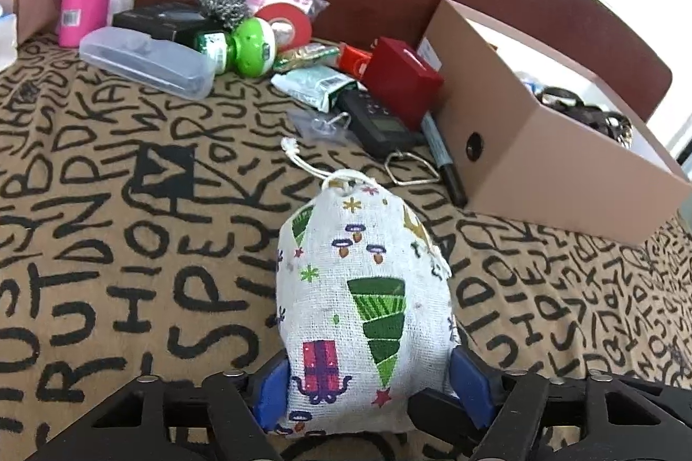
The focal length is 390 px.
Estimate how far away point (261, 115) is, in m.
0.305
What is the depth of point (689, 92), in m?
0.597
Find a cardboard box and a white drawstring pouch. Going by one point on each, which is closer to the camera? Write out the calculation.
Cardboard box: at (545, 169), depth ≈ 30.0 cm
White drawstring pouch: at (368, 325), depth ≈ 11.8 cm
Depths: 11.8 < 30.0
Closer to the camera: white drawstring pouch
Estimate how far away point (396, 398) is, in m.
0.123
